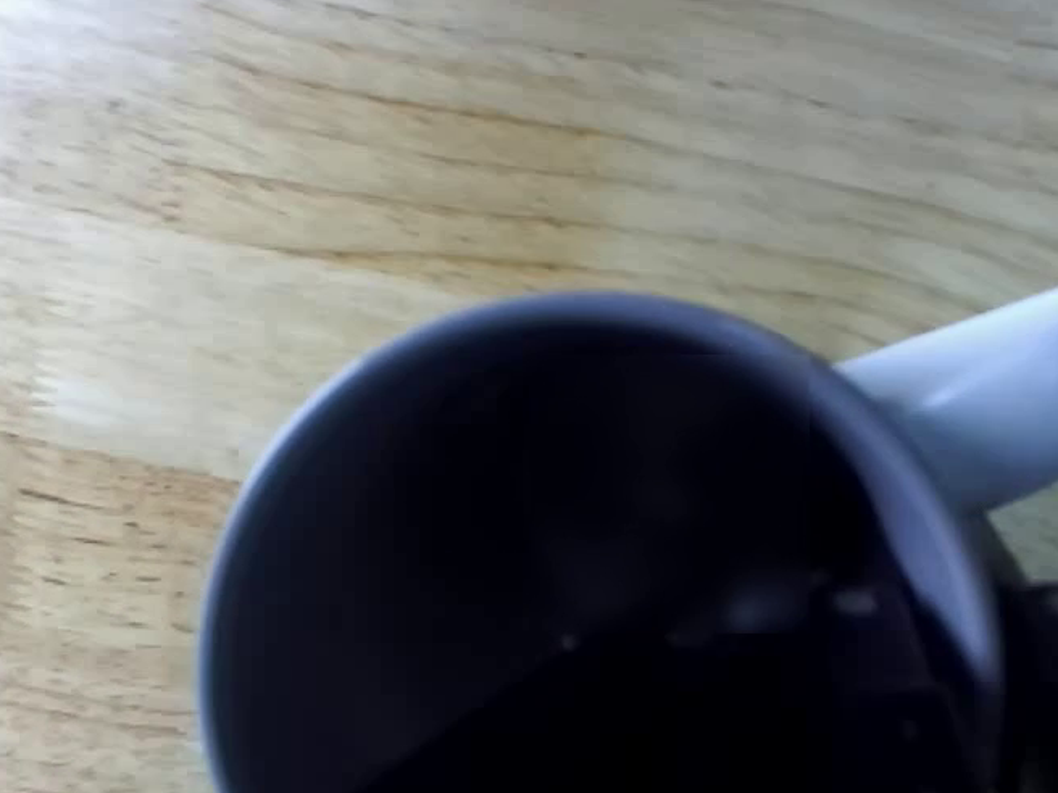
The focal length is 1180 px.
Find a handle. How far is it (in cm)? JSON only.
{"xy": [1033, 384], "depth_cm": 15.0}
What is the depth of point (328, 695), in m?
0.16
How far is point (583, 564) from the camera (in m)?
0.24
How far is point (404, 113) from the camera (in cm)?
24.3
